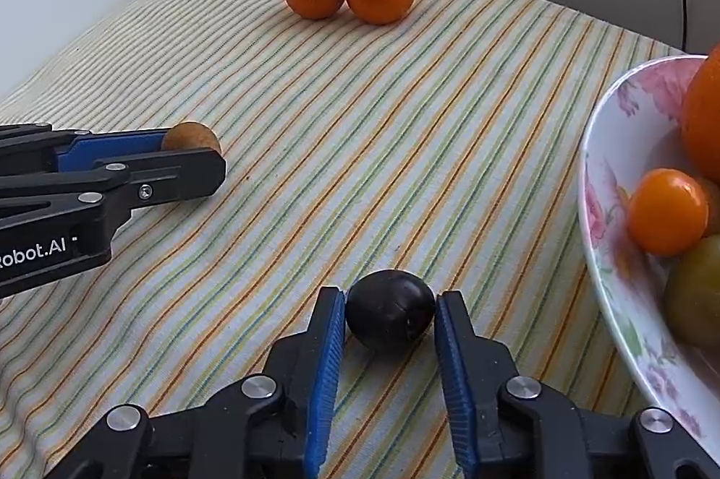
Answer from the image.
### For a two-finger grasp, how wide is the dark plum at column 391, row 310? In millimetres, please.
24 millimetres

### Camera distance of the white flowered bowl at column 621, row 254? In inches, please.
4.3 inches

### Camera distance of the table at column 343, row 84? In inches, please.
7.9 inches

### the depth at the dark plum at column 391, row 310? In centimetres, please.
11.3 centimetres

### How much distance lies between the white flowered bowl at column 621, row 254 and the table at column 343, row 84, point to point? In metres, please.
0.141 metres

